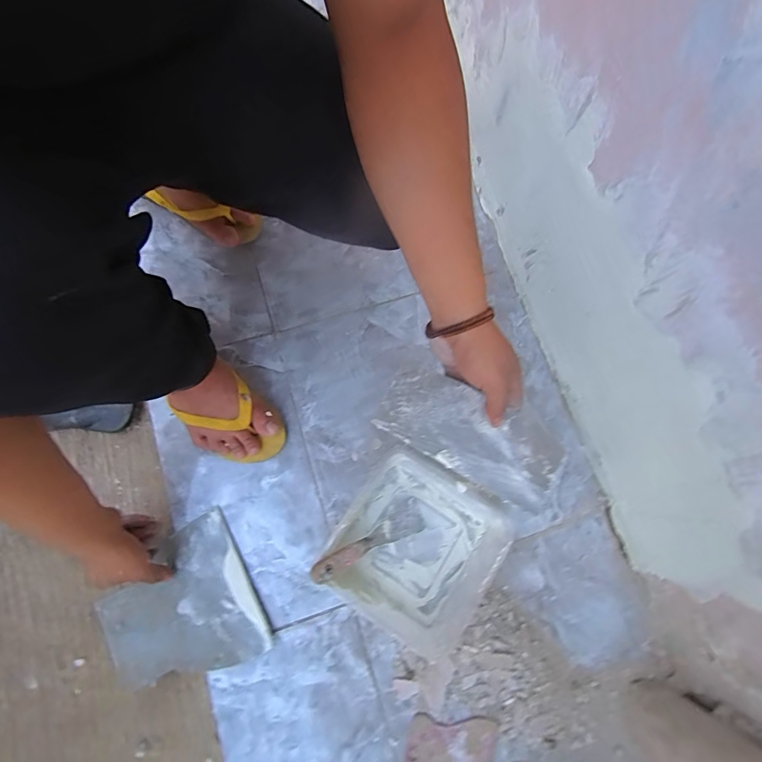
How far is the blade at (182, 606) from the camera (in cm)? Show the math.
Opposite edges: (105, 639), (249, 577)
True size: about 20.5 cm
Size in the image = sqrt((249 - 105)^2 + (639 - 577)^2) = 157 px
Focal length: about 410 px
Distance from the camera = focal length * true size / size in the image = 410 * 20.5 / 157 = 53.5 cm
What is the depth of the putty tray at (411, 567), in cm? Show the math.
Opposite edges: (464, 479), (370, 620)
True size: about 22.6 cm
Size in the image = sqrt((464 - 370)^2 + (620 - 479)^2) = 169 px
Distance from the camera = focal length * true size / size in the image = 410 * 22.6 / 169 = 54.8 cm
